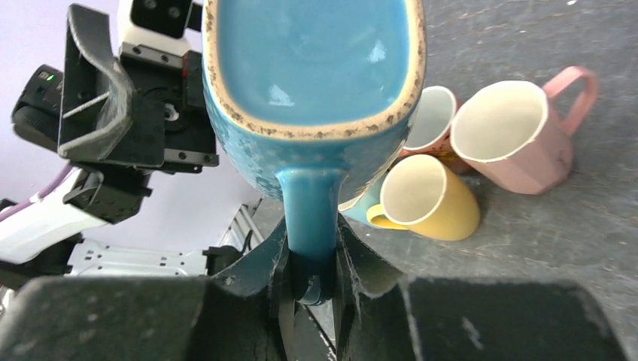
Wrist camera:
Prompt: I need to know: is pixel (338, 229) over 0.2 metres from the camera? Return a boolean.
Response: false

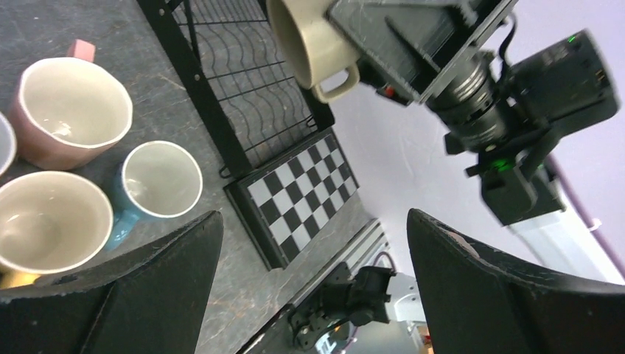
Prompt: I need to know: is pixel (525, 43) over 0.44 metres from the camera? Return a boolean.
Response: true

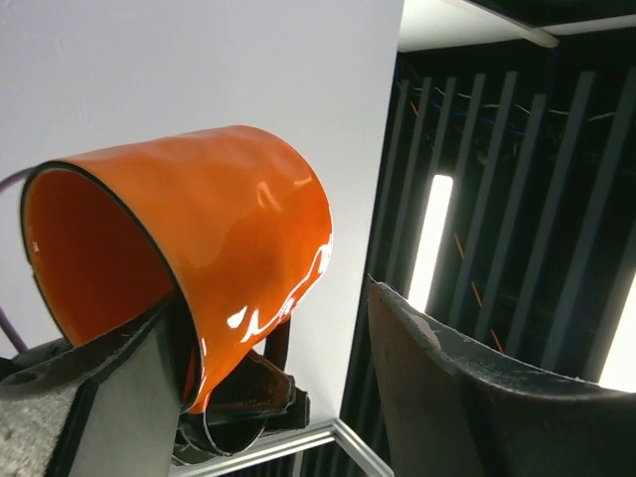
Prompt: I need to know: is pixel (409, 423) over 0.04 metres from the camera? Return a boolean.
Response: true

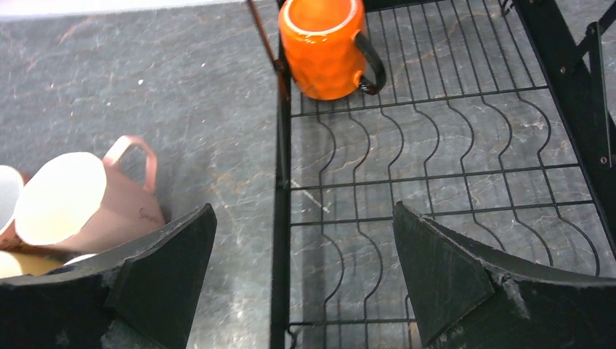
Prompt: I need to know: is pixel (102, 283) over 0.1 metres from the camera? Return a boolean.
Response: false

